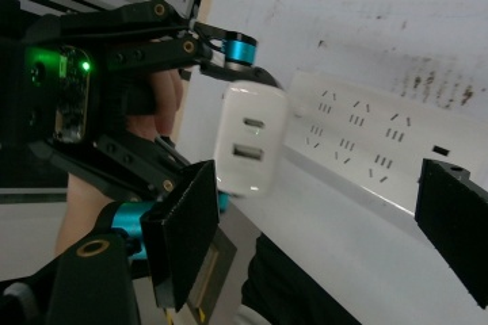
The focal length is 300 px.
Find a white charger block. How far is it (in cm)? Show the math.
Position in the image: (256, 164)
Opposite edges: (241, 195), (259, 84)
Apparent size = √((259 - 241)² + (195 - 84)²) = 112 px
Real size ≈ 5.7 cm
Distance from the camera = focal length · real size / apparent size = 300 · 5.7 / 112 = 15.3 cm
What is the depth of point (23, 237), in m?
1.758
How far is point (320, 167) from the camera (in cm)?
34.5
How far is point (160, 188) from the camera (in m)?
0.156
